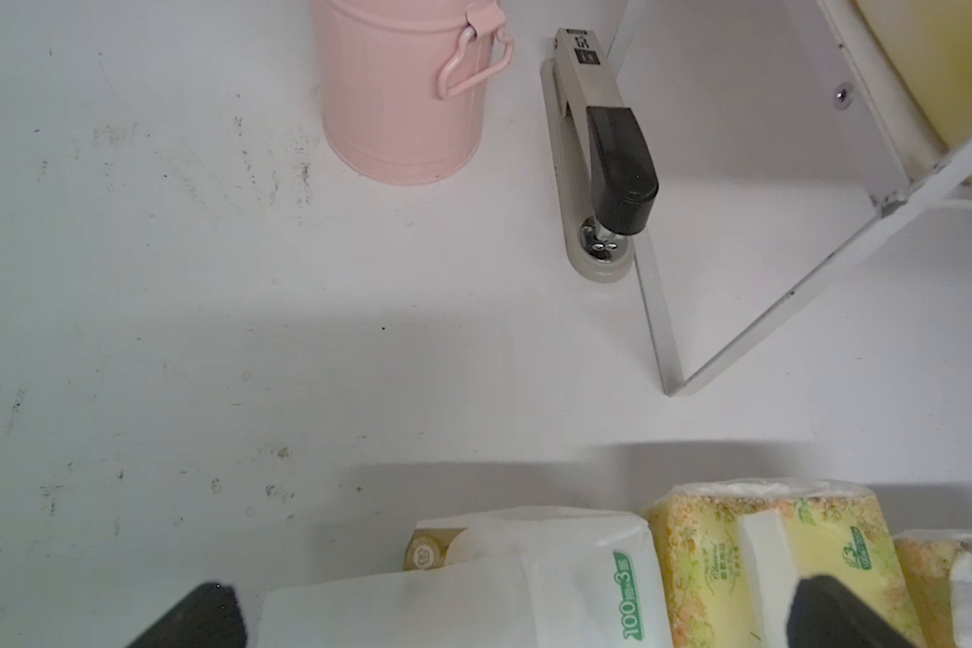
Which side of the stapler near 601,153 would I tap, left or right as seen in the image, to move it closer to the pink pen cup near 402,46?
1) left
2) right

2

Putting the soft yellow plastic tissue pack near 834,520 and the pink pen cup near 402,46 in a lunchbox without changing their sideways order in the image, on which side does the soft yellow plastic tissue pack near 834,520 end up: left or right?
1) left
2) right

2

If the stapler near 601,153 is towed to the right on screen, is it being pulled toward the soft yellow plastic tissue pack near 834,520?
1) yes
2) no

1

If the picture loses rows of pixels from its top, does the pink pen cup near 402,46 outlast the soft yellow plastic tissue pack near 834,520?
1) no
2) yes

1

